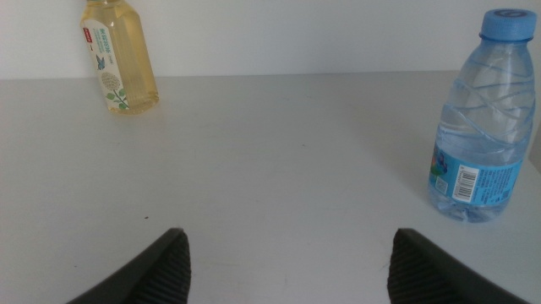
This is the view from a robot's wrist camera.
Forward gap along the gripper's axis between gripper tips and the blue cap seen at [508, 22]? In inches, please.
6.3
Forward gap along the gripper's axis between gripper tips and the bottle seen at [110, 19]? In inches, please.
15.2
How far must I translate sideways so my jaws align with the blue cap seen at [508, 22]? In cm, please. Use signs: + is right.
14.5
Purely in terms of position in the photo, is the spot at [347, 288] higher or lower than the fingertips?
lower
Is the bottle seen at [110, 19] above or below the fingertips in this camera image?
above
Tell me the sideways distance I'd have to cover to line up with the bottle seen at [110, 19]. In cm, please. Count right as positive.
-20.1
